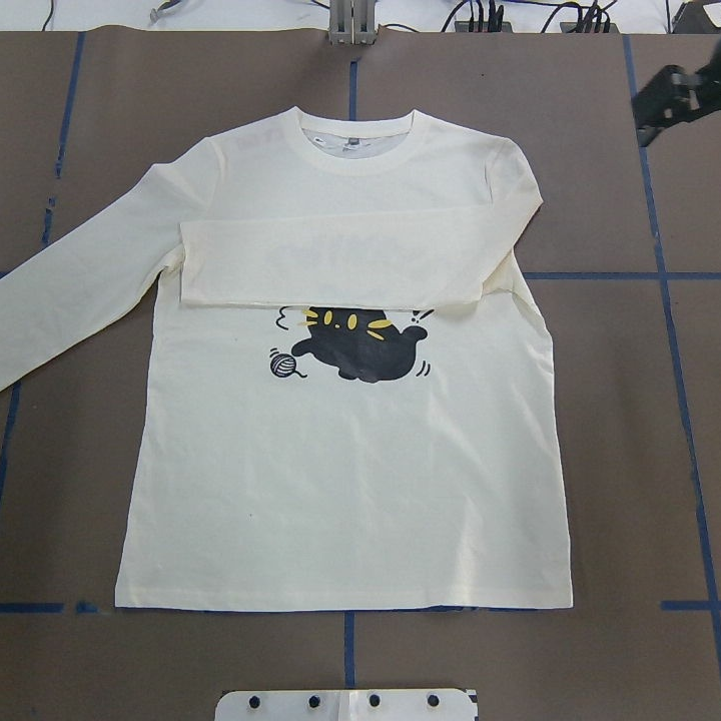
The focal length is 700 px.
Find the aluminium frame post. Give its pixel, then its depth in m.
(351, 22), 0.990 m
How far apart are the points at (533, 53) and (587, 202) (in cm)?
26.0
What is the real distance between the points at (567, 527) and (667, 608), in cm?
13.3
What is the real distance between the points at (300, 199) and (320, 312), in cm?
16.6
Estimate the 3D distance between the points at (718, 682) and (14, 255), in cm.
96.3
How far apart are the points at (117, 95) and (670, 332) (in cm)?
81.2
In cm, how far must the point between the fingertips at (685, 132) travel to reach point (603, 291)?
25.2
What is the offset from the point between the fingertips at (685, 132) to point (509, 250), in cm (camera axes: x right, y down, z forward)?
-13.0, 8.3, 20.5
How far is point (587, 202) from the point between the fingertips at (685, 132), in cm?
25.9
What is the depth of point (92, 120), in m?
0.978
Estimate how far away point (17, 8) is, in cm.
119.9
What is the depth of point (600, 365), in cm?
85.9
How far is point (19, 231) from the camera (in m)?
0.918
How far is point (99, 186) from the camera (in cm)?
93.8
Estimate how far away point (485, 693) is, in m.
0.729
